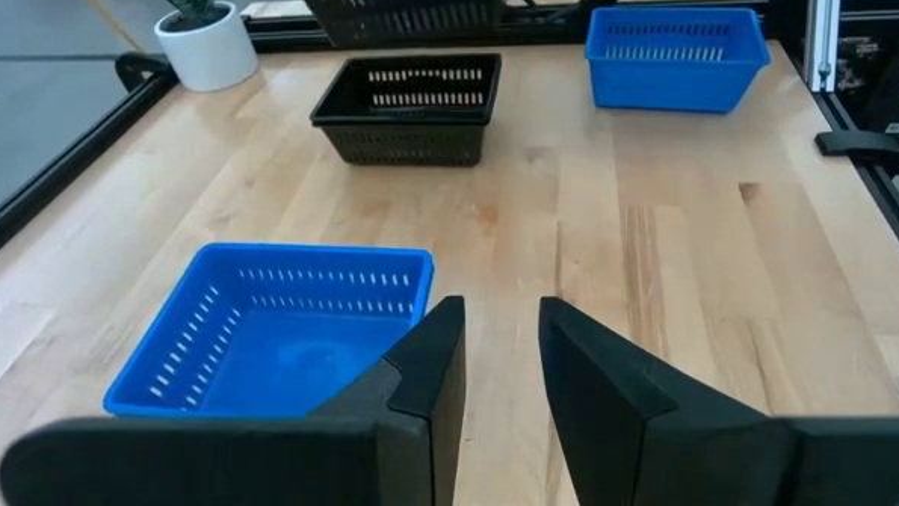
How far are the pincers' tips from the blue basket at (x=653, y=67)? Answer: 41.0 cm
